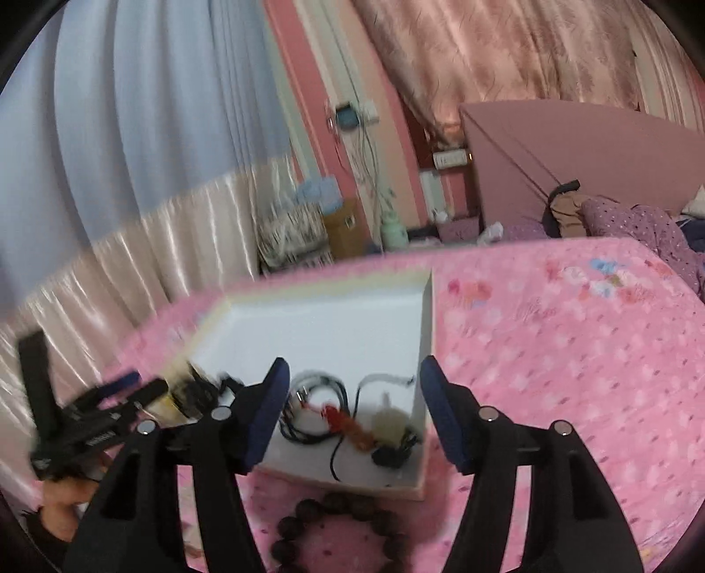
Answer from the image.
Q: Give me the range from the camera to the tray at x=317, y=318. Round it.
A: about 35cm
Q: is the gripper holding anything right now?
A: No, the jaws are open and nothing is gripped between them.
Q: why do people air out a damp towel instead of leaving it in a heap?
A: Spreading it out lets it dry faster, so it's less likely to smell musty.
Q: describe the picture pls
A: A gripper with open black jaws faces a shallow white box of cords and small items, with a string of dark beads in front of it, in a curtained bedroom, and another black device is held by a hand at the left.
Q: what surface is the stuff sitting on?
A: a bed with a pink floral cover
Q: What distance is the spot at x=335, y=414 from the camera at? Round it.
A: about 20cm
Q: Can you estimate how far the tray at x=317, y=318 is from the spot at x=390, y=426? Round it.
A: about 19cm
